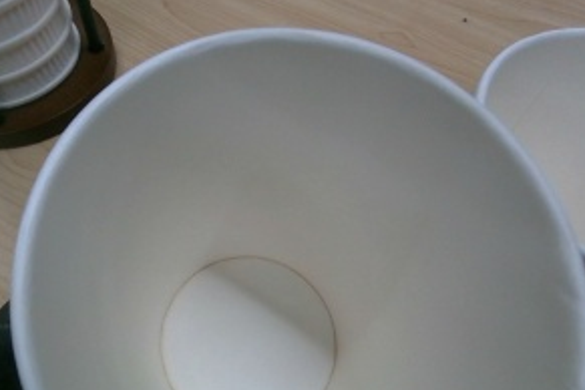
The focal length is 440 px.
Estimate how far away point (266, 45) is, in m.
0.066
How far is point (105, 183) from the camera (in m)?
0.071
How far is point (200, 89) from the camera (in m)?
0.070
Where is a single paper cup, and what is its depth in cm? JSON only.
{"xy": [250, 348], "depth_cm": 12.3}
